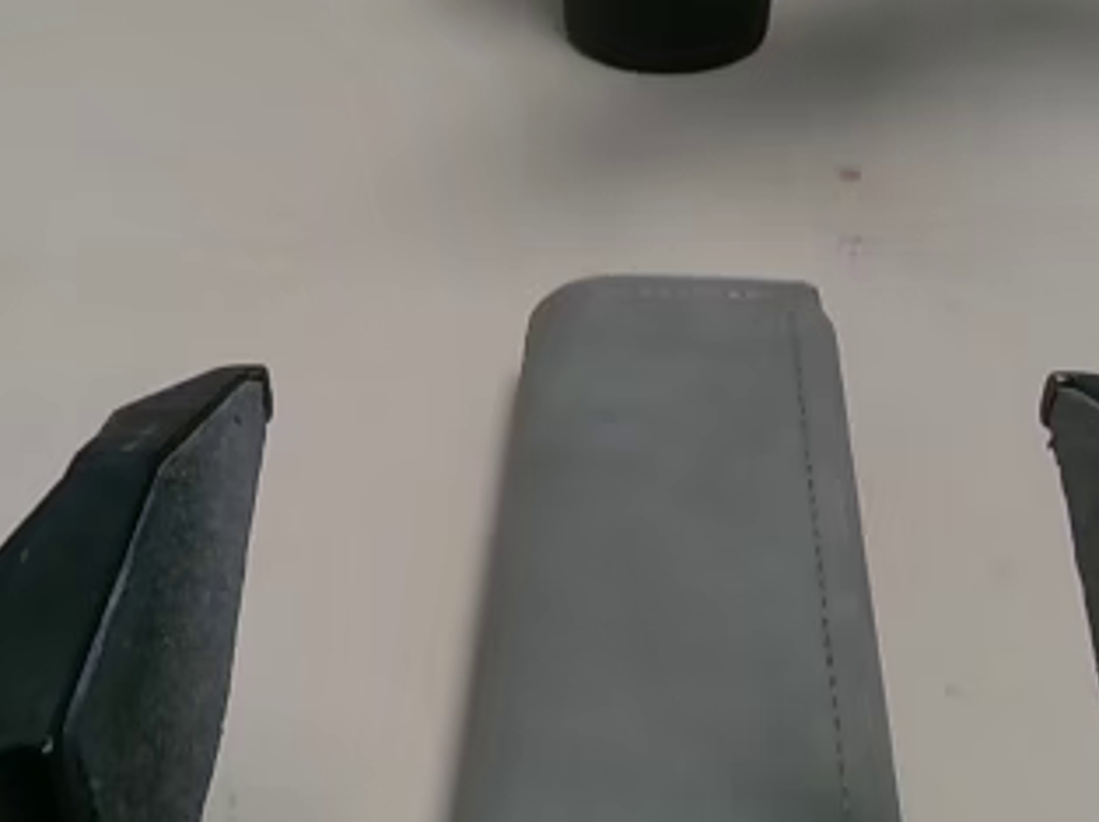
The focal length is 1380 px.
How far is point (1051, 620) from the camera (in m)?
0.22
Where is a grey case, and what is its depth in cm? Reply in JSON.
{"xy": [677, 788], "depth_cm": 17.2}
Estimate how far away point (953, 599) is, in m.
0.23
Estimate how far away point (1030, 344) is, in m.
0.28
